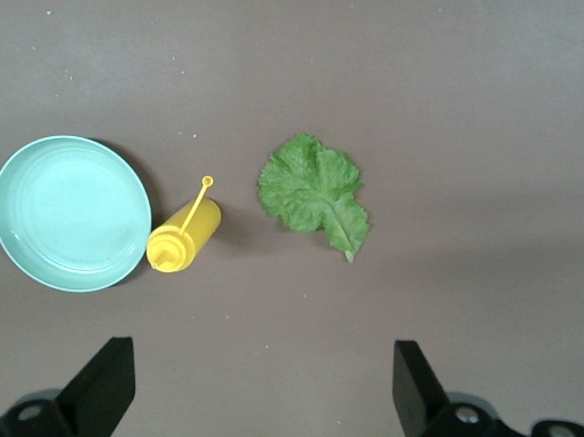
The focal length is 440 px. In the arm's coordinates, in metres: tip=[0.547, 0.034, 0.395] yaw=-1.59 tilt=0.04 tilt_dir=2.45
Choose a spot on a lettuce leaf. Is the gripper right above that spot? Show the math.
Lettuce leaf: at (308, 181)
Spot straight below the gripper: (293, 191)
Offset right in the picture ≈ 0.019 m
Offset up in the picture ≈ 0.012 m
Picture right, in the arm's axes = (cos(yaw), sin(yaw)) = (cos(-1.59), sin(-1.59)) = (-0.019, -1.000)
Picture up, in the arm's axes = (-sin(yaw), cos(yaw)) = (1.000, -0.019)
Move = offset right × picture right + offset up × picture up = 0.019 × (-0.019, -1.000) + 0.012 × (1.000, -0.019) = (0.012, -0.019) m
Target = tip + move = (0.547, 0.034) + (0.012, -0.019) = (0.559, 0.015) m
Length of the move = √(0.012² + (-0.019)²) = 0.022 m
Lined up (within 0.02 m)? 0.022 ≥ 0.02, so no
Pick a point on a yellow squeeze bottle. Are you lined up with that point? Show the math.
Yellow squeeze bottle: at (178, 239)
Spot straight below the gripper: (293, 191)
Offset right in the picture ≈ -0.105 m
Offset up in the picture ≈ -0.023 m
Picture right, in the arm's axes = (cos(yaw), sin(yaw)) = (cos(-1.59), sin(-1.59)) = (-0.019, -1.000)
Picture up, in the arm's axes = (-sin(yaw), cos(yaw)) = (1.000, -0.019)
Move = offset right × picture right + offset up × picture up = -0.105 × (-0.019, -1.000) + (-0.023) × (1.000, -0.019) = (-0.021, 0.105) m
Target = tip + move = (0.547, 0.034) + (-0.021, 0.105) = (0.526, 0.139) m
Length of the move = √((-0.021)² + 0.105²) = 0.107 m
Lined up (within 0.02 m)? 0.107 ≥ 0.02, so no
